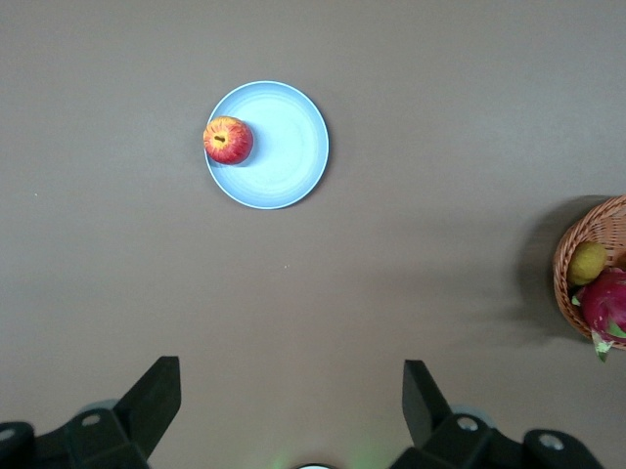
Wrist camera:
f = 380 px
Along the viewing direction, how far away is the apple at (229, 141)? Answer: 567 millimetres.
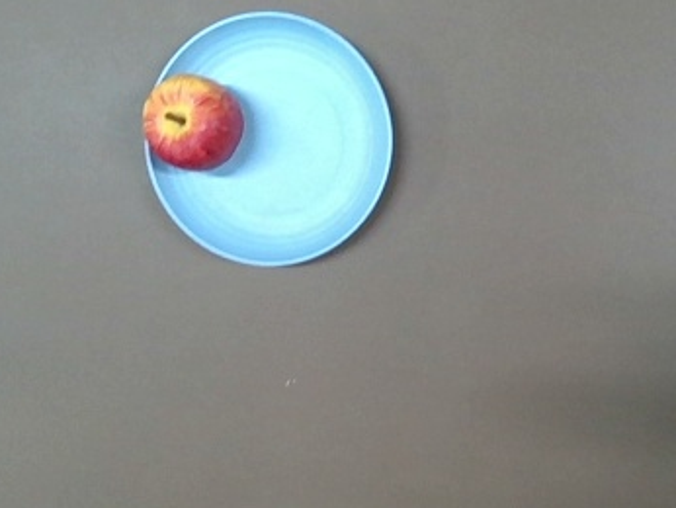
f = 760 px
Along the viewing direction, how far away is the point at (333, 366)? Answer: 649 millimetres.
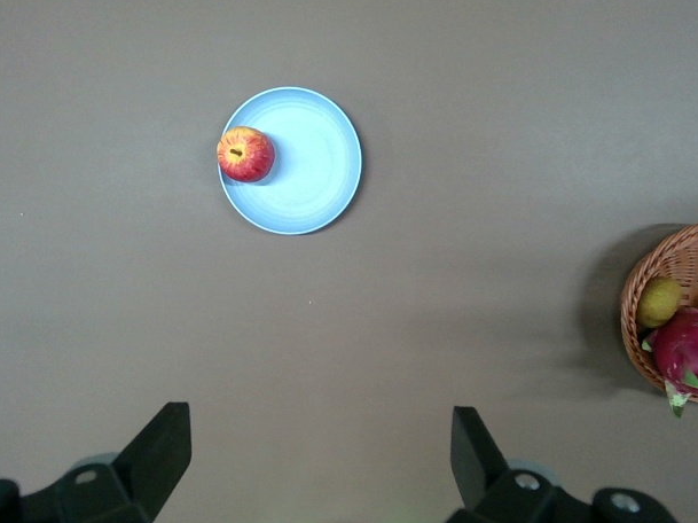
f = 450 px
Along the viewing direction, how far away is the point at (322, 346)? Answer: 671 millimetres.
